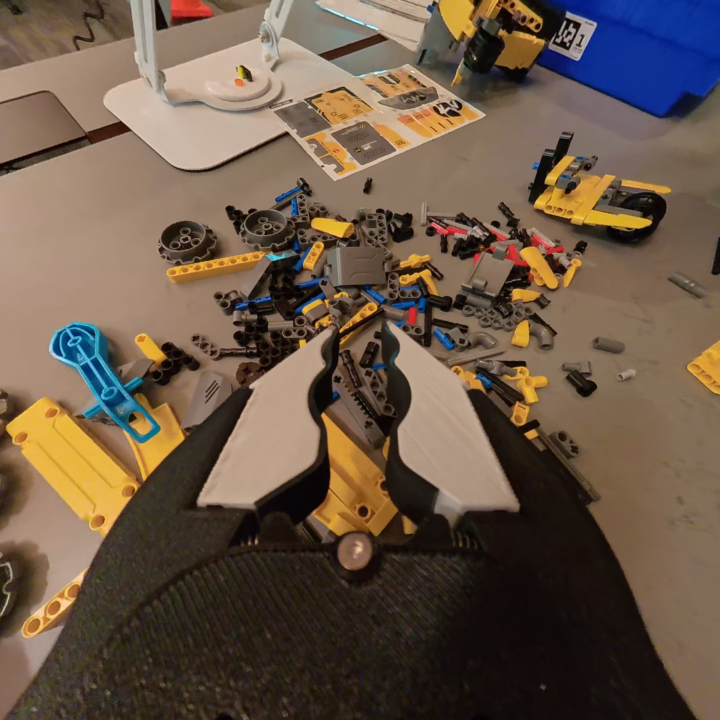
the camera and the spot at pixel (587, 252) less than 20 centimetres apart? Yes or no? no
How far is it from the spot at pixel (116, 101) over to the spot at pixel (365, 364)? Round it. 37 centimetres
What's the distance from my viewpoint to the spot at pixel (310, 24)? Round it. 39 centimetres
